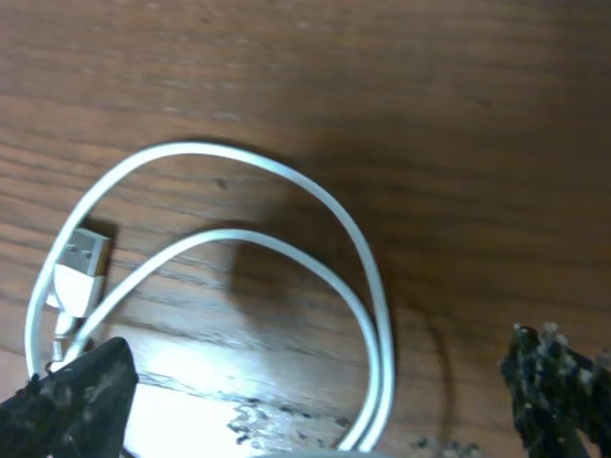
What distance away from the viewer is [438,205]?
12.1 centimetres

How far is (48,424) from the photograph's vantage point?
0.073 m

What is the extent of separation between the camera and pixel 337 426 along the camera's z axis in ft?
0.422

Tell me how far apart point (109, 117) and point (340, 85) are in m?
0.073

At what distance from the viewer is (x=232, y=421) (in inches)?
5.20

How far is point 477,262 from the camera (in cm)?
12.1

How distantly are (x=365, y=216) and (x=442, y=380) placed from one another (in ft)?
0.178

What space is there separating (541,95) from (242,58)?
0.087 meters

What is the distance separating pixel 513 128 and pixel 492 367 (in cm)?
7.0

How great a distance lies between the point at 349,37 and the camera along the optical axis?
0.122 m

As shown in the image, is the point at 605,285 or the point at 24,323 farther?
the point at 24,323

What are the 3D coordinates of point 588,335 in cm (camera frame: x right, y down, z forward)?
(8.2, 3.1, 11.9)

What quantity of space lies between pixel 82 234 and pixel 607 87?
16.2 centimetres

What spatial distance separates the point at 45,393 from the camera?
2.83 inches

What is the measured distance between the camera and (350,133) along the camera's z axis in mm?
123

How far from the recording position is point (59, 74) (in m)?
0.132

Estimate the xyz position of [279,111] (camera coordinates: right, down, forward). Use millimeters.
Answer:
(-8, -35, 125)

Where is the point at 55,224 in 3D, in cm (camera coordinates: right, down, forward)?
(-8.1, -0.1, 13.5)
